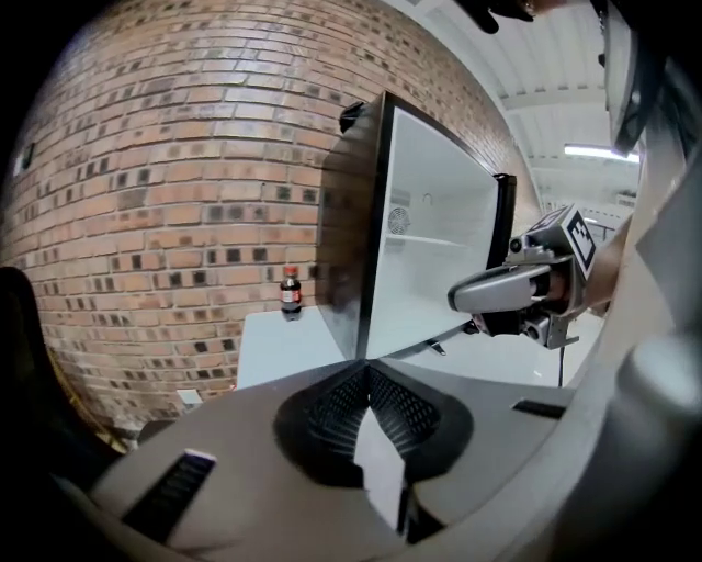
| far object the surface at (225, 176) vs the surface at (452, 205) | the surface at (452, 205) |
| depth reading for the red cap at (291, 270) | 17 inches |
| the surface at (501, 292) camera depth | 5 inches |
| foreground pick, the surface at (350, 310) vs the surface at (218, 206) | the surface at (350, 310) |
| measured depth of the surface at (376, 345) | 11 inches |
